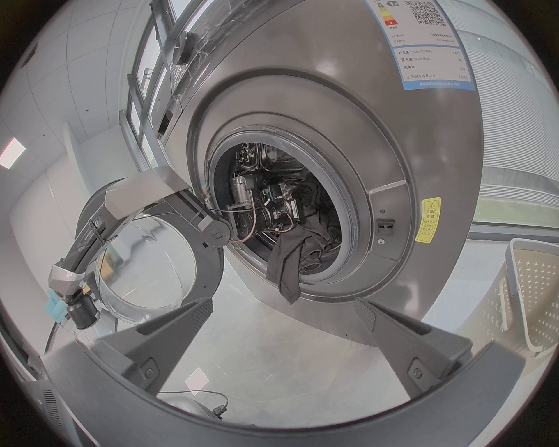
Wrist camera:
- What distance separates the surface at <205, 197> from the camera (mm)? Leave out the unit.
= 365
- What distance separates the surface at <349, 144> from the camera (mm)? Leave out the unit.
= 129
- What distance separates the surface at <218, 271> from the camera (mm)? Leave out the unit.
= 412
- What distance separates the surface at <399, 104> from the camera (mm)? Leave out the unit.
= 78
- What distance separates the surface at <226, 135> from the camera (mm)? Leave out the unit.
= 201
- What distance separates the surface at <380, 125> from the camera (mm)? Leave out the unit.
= 99
